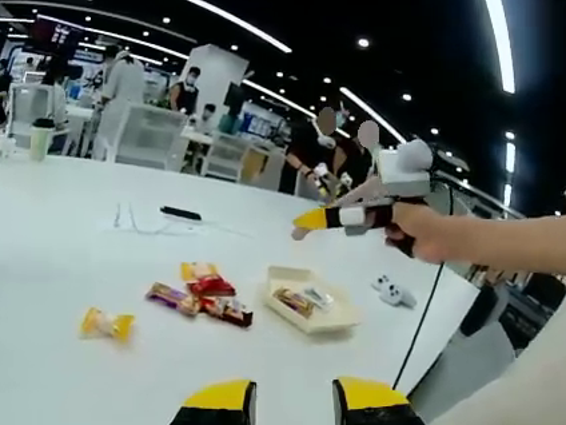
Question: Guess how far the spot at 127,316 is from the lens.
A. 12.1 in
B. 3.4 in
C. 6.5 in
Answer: A

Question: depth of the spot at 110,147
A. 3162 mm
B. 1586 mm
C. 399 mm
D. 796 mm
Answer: B

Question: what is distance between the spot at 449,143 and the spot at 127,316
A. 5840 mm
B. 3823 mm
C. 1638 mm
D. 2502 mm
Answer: A

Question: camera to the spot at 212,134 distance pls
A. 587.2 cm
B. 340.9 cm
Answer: B

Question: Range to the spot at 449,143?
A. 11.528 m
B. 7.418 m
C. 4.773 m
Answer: C

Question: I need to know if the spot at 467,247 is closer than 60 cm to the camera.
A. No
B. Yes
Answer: B

